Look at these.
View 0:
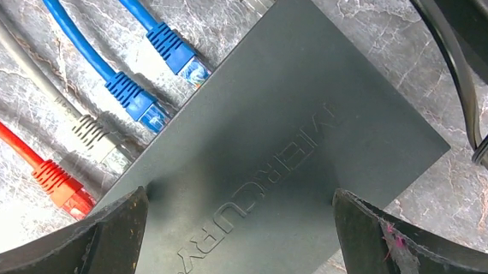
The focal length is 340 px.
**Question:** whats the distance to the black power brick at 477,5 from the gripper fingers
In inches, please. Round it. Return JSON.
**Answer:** {"value_in": 5}

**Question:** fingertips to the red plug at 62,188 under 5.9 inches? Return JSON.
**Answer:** {"value": true}

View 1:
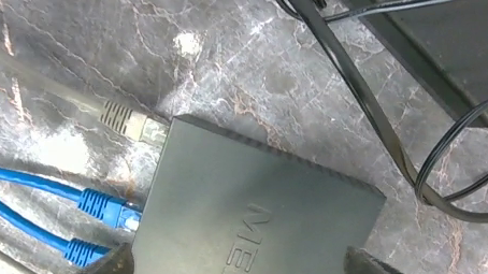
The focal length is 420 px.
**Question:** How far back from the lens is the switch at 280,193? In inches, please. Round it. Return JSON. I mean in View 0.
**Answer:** {"value_in": 6}

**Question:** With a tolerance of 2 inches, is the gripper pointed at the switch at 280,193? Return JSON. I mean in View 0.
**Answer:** {"value": true}

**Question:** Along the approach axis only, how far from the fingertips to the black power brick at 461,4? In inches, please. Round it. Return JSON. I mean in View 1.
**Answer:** {"value_in": 3}

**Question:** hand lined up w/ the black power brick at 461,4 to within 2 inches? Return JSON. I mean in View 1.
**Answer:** {"value": false}

